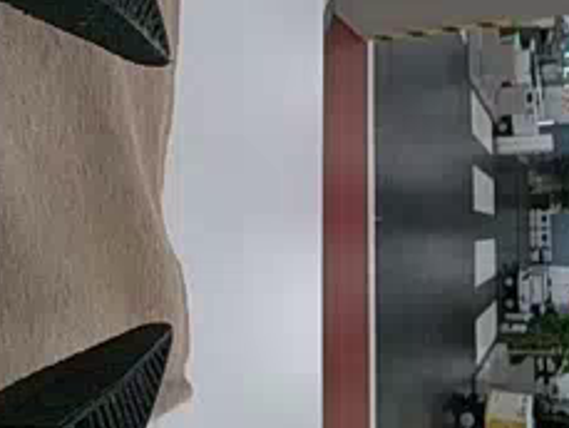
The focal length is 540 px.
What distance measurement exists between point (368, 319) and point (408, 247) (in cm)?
92.1

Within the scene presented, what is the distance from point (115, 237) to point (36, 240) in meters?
0.04

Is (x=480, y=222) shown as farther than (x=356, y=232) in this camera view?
Yes

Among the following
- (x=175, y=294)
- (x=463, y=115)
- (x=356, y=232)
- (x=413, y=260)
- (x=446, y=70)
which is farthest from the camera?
(x=463, y=115)

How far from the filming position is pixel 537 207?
32.702 feet

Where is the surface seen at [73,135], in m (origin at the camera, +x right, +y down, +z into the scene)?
(-0.096, -0.037, 0.270)

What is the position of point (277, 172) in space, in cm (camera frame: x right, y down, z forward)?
(-0.4, -3.5, 46.2)

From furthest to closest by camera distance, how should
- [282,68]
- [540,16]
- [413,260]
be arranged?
[413,260]
[540,16]
[282,68]

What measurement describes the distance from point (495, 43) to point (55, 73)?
23.693 feet

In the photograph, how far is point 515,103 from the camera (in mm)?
7892

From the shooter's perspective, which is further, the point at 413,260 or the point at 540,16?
the point at 413,260

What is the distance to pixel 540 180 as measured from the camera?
983.9 centimetres

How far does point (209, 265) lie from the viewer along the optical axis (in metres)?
0.38

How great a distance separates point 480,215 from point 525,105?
2355 millimetres

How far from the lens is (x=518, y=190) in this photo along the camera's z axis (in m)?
10.01

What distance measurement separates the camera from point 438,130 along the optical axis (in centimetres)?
473.3

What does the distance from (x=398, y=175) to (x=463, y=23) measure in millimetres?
1240

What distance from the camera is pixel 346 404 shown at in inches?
108.74

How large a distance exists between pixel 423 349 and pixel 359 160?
189.0 centimetres

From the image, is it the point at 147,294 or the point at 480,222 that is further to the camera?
the point at 480,222

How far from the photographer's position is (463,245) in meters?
5.58

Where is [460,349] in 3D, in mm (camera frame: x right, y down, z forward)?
(1802, 1387, 5337)

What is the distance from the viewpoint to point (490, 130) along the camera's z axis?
313.65 inches
